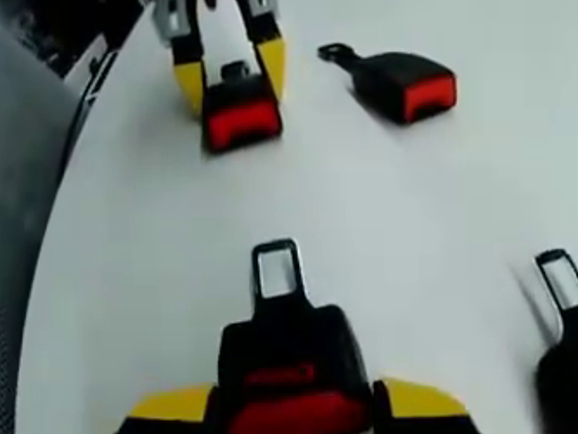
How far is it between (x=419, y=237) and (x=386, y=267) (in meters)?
0.023

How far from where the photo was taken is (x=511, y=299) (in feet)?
0.434

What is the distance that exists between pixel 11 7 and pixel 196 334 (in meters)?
2.550

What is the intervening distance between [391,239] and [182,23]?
0.698 feet

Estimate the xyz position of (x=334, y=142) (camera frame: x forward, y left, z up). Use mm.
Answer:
(224, -29, 47)

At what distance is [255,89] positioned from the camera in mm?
236

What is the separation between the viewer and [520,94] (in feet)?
0.773

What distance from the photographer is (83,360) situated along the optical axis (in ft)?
0.480

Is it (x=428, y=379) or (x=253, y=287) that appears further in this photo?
(x=253, y=287)

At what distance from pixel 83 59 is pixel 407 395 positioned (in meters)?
0.859

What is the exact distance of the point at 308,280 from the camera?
0.159 metres

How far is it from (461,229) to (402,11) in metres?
0.368

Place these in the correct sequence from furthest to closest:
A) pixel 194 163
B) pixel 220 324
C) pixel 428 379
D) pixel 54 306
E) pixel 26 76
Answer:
pixel 26 76, pixel 194 163, pixel 54 306, pixel 220 324, pixel 428 379

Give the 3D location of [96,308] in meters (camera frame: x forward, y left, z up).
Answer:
(0.167, 0.100, -0.047)

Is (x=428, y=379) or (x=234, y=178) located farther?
(x=234, y=178)

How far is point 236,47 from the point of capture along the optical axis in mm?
383

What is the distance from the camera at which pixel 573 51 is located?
28.8 cm

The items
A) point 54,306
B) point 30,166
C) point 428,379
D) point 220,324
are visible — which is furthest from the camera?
point 30,166

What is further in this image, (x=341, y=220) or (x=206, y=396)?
(x=341, y=220)

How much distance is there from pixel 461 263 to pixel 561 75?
257 millimetres

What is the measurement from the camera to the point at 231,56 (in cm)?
36.5

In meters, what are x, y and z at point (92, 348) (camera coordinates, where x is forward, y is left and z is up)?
(0.150, 0.095, -0.064)

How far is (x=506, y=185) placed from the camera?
0.175m
